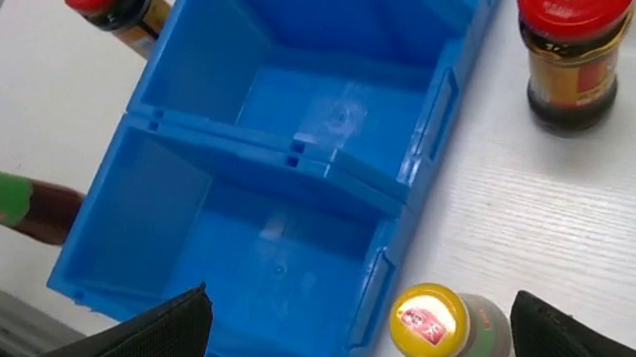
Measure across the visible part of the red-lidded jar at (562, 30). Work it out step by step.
Real size ≈ 5.9 cm
Endpoints: (521, 30), (626, 30)
Size in pixels = 626 - 521 = 105 px
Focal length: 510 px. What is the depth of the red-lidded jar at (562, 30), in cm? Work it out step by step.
Distance from the camera = focal length * real size / size in pixels = 510 * 5.9 / 105 = 28.7 cm
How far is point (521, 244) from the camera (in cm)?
39.2
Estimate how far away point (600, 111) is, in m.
0.374
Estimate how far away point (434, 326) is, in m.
0.204
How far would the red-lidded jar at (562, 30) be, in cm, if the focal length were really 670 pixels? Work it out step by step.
Distance from the camera = focal length * real size / size in pixels = 670 * 5.9 / 105 = 37.6 cm
